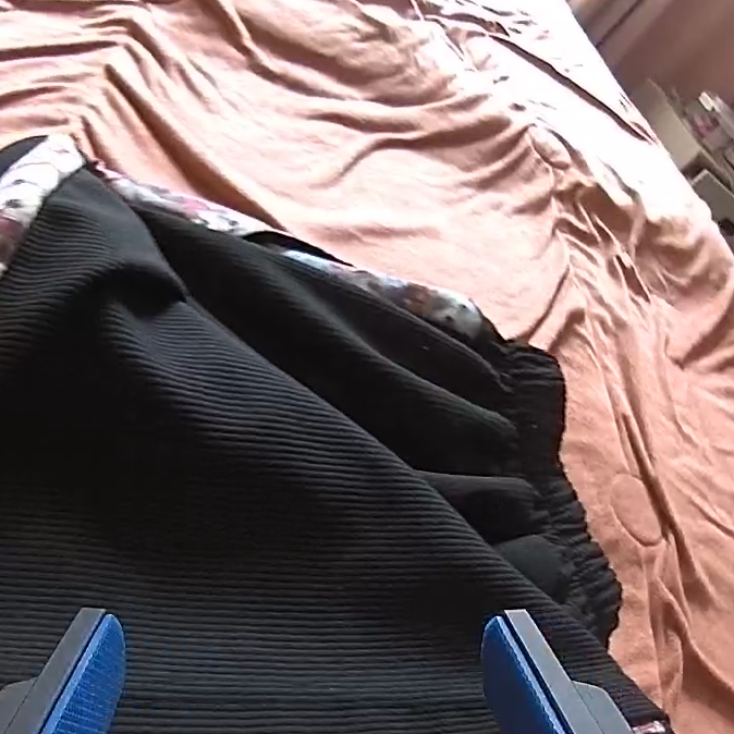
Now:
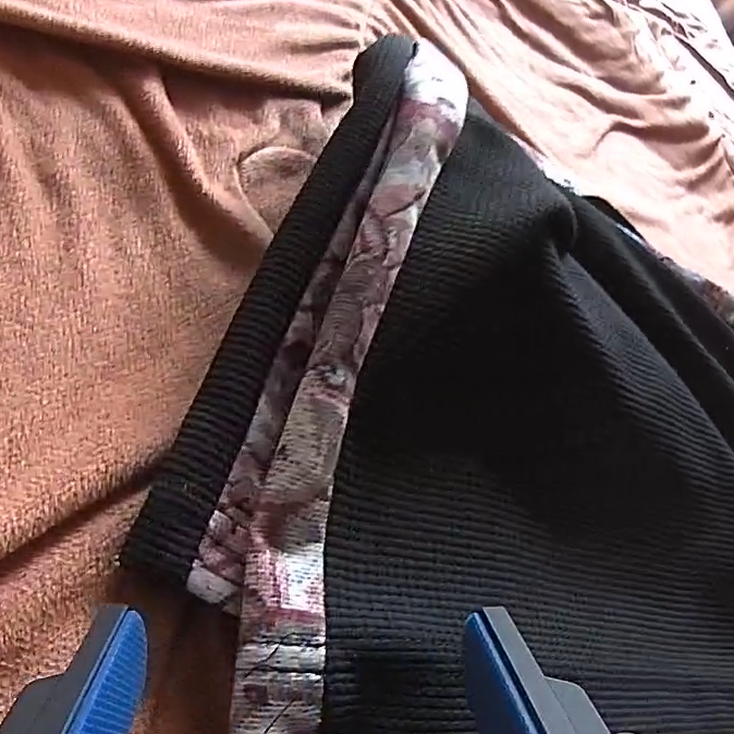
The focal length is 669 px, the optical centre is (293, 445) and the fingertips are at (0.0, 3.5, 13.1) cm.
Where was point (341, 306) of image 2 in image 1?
out of view
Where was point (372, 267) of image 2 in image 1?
out of view
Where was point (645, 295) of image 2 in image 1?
[301, 318]
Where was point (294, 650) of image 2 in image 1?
out of view
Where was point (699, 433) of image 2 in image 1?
[336, 446]
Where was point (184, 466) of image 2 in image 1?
out of view
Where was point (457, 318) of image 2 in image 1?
[21, 390]
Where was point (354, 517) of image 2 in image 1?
out of view
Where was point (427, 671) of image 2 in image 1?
out of view
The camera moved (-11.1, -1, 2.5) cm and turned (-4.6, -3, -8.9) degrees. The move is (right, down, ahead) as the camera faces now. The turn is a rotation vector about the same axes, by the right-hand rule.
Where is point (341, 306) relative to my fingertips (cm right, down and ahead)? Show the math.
In image 1: out of view, so can't triangulate
Estimated depth ≈ 15.4 cm
Right of the camera = (x − centre x) × depth / focal length = (341 − 293) × 15.4 / 669 = 1.1 cm
Down from the camera = (y − centre y) × depth / focal length = (306 − 445) × 15.4 / 669 = -3.2 cm
Offset = (right, down, depth) − fingertips = (1.1, -3.2, 15.4) − (0.0, 3.5, 13.1) = (1.1, -6.7, 2.3) cm
Between the fingers? no
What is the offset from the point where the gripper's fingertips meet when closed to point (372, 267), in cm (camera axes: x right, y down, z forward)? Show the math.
In image 1: out of view, so can't triangulate
Estimated depth ≈ 15.5 cm
Right of the camera = (x − centre x) × depth / focal length = (372 − 293) × 15.5 / 669 = 1.8 cm
Down from the camera = (y − centre y) × depth / focal length = (267 − 445) × 15.5 / 669 = -4.1 cm
Offset = (right, down, depth) − fingertips = (1.8, -4.1, 15.5) − (0.0, 3.5, 13.1) = (1.8, -7.6, 2.4) cm
Between the fingers? no
